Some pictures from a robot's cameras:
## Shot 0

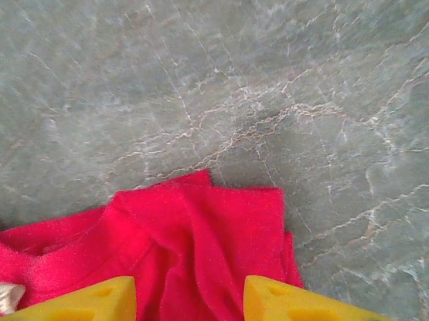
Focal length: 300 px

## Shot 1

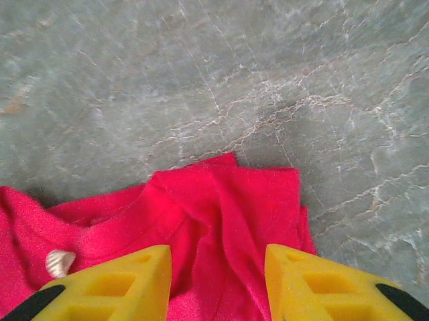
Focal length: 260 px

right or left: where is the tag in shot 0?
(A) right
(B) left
(B)
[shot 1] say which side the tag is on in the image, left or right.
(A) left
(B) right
(A)
